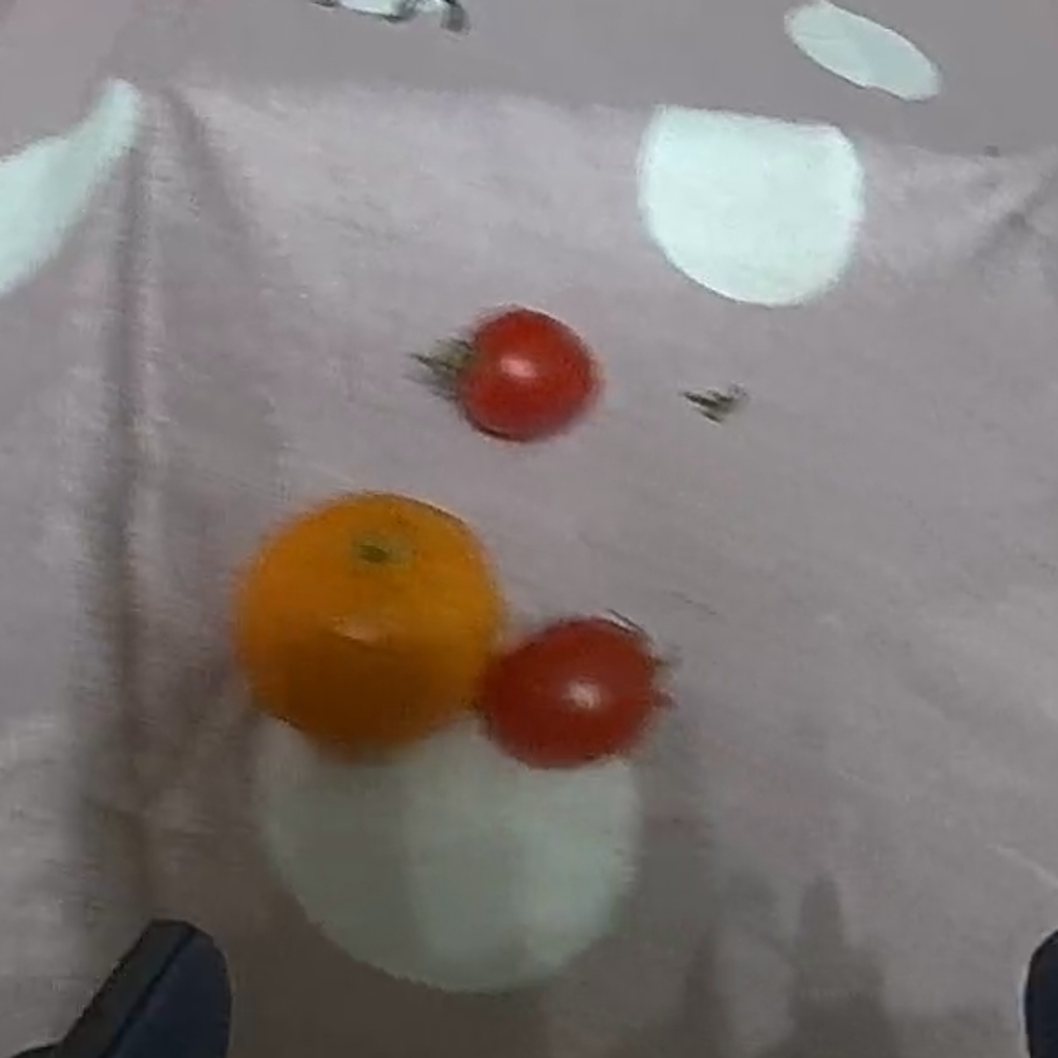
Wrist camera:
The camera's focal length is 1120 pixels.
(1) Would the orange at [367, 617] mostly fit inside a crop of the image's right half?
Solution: No
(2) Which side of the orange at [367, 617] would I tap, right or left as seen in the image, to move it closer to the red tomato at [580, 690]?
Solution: Left
